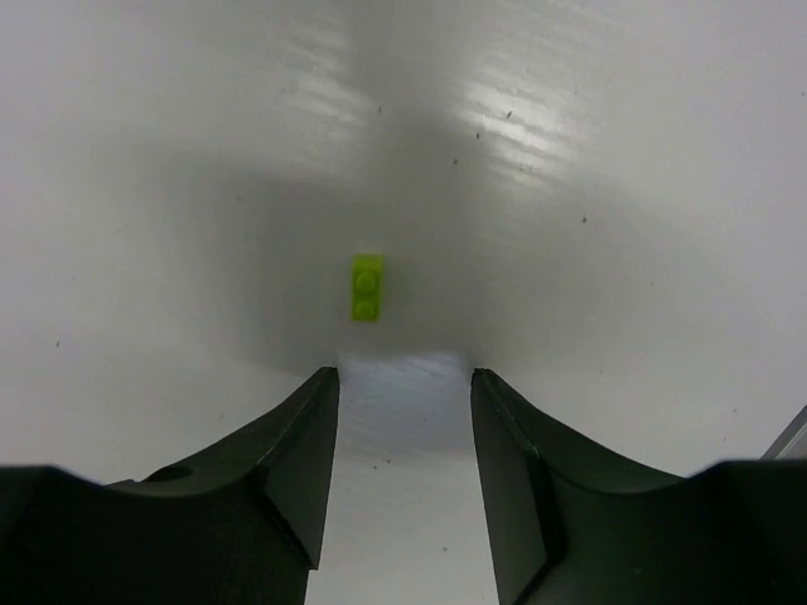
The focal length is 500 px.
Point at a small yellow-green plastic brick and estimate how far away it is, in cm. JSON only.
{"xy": [368, 265], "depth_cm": 13.5}
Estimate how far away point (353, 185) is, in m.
0.13
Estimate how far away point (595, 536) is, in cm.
5.4
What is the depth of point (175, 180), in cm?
12.6
